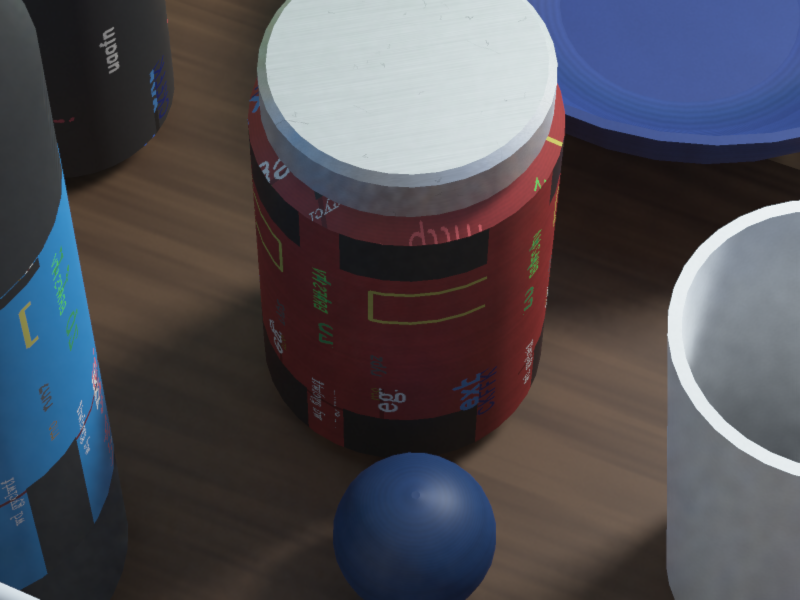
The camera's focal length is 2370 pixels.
Q1. i need the depth for point [286, 349]
Report lengths in centimetres. Tell me briefly.
A1. Point [286, 349] sits about 58.8 cm away.

Q2. Say the depth of the ball located at [414, 530]. Report lengths in centimetres. Tell me briefly.
A2. I'd estimate 55.6 cm.

Q3. please estimate depth for point [19, 490]
Report lengths in centimetres. Tell me briefly.
A3. Maybe 51.2 cm.

Q4. Need depth of the jar located at [405, 214] from the camera. Report lengths in centimetres. Tell me briefly.
A4. 51.9 cm or so.

Q5. checking depth order, point [99, 320] or point [358, 311] nearer the camera? Tell me briefly.
A5. Point [358, 311] is closest.

Q6. Report the point-to-point distance between the jar located at [405, 214] and the ball located at [414, 530]. Report lengths in centimetres. Tell me briefly.
A6. It's about 8.2 cm.

